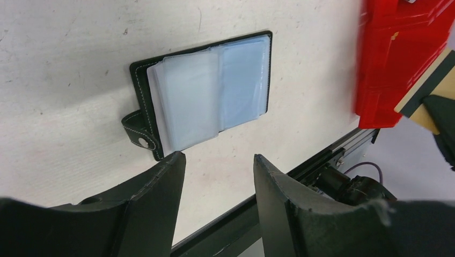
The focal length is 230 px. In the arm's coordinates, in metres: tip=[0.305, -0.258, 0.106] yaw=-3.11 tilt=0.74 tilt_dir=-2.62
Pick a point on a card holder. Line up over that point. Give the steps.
Card holder: pixel (142, 128)
Spot straight below the gripper: (161, 110)
Error right in the picture ~ -0.017 m
Error up in the picture ~ -0.015 m
Picture right, in the arm's axes = (cos(yaw), sin(yaw)) = (cos(-3.11), sin(-3.11)) = (-1.000, -0.032)
Picture up, in the arm's axes = (-sin(yaw), cos(yaw)) = (0.032, -1.000)
Move = error right * picture right + error up * picture up = -0.017 * (-1.000, -0.032) + (-0.015) * (0.032, -1.000) = (0.017, 0.016) m
Target = tip + move = (0.305, -0.258) + (0.017, 0.016) = (0.322, -0.242) m
Length of the move = sqrt(0.017**2 + 0.016**2) = 0.023 m
Lined up before moving (within 0.02 m)? 0.023 >= 0.02, so no
